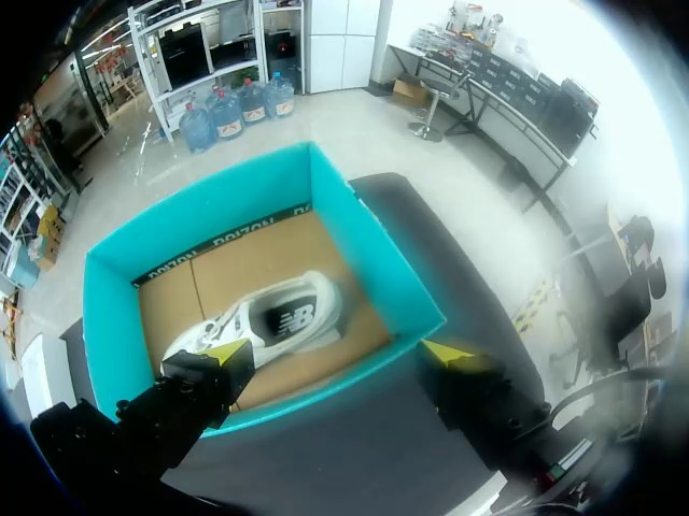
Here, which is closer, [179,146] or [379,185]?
[379,185]

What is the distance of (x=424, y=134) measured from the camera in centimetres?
186.2

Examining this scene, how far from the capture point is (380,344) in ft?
1.030

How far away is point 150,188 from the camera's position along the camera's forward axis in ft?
4.793

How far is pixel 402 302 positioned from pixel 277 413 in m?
0.177

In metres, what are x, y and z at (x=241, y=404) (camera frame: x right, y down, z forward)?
(-0.140, 0.210, 0.261)

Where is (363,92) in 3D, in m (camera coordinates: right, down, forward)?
(0.324, -2.103, 2.269)

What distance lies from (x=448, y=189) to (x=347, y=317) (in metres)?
1.654

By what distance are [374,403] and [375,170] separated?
5.300 ft

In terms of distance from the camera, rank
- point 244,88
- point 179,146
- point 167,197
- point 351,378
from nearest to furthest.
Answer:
point 351,378
point 167,197
point 244,88
point 179,146

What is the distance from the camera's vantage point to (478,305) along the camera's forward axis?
357 mm

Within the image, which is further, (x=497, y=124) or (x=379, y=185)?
(x=497, y=124)

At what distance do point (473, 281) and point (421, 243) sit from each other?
127 mm

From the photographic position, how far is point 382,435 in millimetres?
259

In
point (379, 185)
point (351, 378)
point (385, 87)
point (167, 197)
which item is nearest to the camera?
point (351, 378)

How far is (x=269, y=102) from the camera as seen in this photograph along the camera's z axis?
1.704 m

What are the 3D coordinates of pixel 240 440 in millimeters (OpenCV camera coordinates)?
(-146, 271, 238)

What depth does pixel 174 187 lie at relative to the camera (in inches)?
57.57

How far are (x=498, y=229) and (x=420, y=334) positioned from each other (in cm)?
175.8

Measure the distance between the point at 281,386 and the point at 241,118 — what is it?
86.65 inches

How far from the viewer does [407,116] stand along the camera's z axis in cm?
206.4

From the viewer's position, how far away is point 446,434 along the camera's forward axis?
255 mm

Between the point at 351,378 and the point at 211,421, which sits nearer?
the point at 211,421
